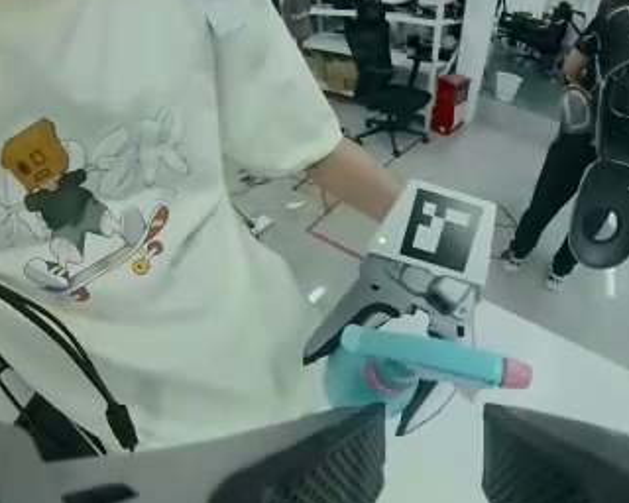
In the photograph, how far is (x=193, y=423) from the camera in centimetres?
34.1

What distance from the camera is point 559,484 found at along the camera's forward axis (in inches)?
1.65

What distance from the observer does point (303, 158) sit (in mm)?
360

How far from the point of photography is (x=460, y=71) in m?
2.51

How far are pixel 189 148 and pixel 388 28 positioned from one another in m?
2.76

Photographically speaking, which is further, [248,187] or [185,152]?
[248,187]

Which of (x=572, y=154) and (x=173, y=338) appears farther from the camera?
(x=572, y=154)

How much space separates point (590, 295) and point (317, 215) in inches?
76.08

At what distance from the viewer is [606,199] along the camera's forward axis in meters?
0.79

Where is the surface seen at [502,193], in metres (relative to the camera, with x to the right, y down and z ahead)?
(1.429, -0.485, 1.980)

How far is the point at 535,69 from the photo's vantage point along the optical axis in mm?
3308

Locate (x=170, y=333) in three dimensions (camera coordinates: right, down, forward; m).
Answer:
(-0.147, 0.077, 0.301)

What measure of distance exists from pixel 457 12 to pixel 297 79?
3149mm

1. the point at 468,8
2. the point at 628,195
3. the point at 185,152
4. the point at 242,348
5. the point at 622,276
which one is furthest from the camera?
the point at 468,8

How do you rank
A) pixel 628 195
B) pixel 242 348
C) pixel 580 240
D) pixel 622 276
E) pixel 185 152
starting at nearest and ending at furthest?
pixel 185 152 < pixel 242 348 < pixel 628 195 < pixel 580 240 < pixel 622 276

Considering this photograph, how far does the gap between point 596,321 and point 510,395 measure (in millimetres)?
1427

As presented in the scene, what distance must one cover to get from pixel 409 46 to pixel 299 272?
2545 millimetres

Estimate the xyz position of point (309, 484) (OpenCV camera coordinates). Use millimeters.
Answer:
(-6, 61, 69)

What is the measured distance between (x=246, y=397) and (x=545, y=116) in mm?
3844

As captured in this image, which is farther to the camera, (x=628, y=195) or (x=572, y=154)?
(x=572, y=154)

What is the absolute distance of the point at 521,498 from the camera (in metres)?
0.06

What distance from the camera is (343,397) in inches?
9.04

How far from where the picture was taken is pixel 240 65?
29.6cm
